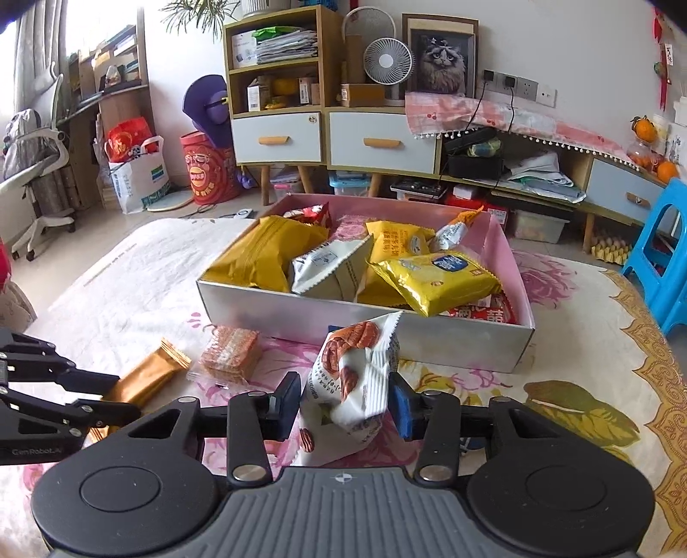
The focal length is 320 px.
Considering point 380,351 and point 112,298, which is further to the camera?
point 112,298

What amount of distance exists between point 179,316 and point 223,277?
0.081 metres

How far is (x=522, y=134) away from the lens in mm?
813

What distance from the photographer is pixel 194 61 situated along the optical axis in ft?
3.653

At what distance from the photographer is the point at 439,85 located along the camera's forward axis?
0.988 meters

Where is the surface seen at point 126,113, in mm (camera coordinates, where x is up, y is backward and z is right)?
(1097, -1272, -1267)

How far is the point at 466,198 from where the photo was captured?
40.04 inches

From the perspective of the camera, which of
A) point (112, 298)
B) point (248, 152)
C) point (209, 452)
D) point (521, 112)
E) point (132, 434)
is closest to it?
point (132, 434)

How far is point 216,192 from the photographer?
1.335 meters

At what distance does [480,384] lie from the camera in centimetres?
20.9

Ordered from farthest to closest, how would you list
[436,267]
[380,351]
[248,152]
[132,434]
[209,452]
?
[248,152], [436,267], [209,452], [380,351], [132,434]

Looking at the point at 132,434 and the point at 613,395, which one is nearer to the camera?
the point at 132,434

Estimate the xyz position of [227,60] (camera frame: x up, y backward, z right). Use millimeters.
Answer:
(920, -885, -445)

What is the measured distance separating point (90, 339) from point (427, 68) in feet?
4.295

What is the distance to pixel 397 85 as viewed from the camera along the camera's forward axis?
97.2 centimetres

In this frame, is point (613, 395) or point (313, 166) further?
point (313, 166)

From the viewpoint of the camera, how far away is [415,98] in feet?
2.923

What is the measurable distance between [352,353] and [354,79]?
1171mm

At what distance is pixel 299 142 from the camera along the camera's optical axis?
1042 millimetres

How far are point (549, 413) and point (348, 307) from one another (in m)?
0.164

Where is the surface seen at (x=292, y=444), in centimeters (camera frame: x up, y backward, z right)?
(-8.4, -17.6, -3.2)

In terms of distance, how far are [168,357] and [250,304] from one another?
8.4 cm

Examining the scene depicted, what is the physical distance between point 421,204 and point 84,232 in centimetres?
186.8
